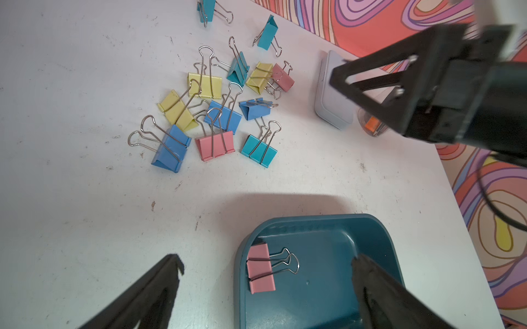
<question>With focus locked on the yellow clip near <257, 81>, does the pink binder clip near <260, 272> sit behind the focus or in front of the focus?</question>
<answer>in front of the focus</answer>
<question>Would a camera move just long enough to touch the blue clip near <163, 160> be too short to touch the yellow clip near <257, 81>?</question>
<answer>yes</answer>
<question>As a shutter curtain closes across the frame starting from the left, which is hidden last, the blue clip near <163, 160> or the yellow clip near <257, 81>?</question>
<answer>the yellow clip</answer>
<question>If the blue clip near <163, 160> should be pushed away from the yellow clip near <257, 81>, do the fingers go on its right or left side in the camera image?</question>
<answer>right</answer>
<question>If detections are sorted by top-left-origin y in ascending order, which comes first, the pink binder clip near <260, 272> or the yellow clip near <257, 81>?</question>
<answer>the yellow clip</answer>
